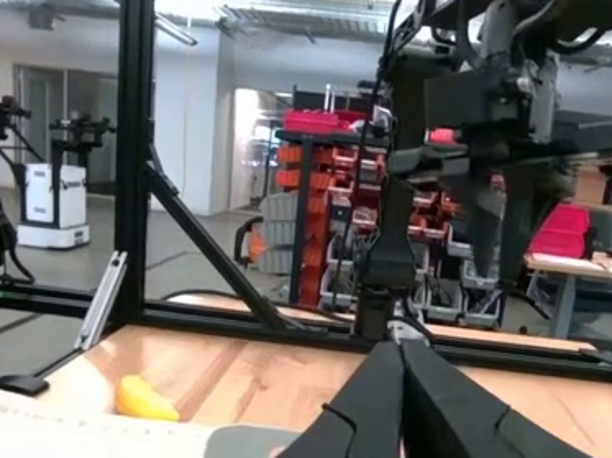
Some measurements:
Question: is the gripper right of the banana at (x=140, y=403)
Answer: Yep.

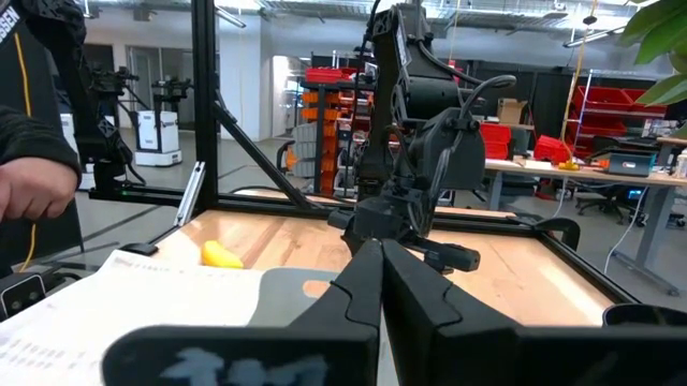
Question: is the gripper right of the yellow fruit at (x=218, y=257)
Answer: Yep.

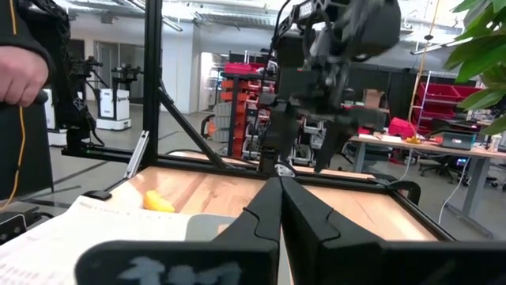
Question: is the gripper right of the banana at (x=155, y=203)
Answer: Yep.

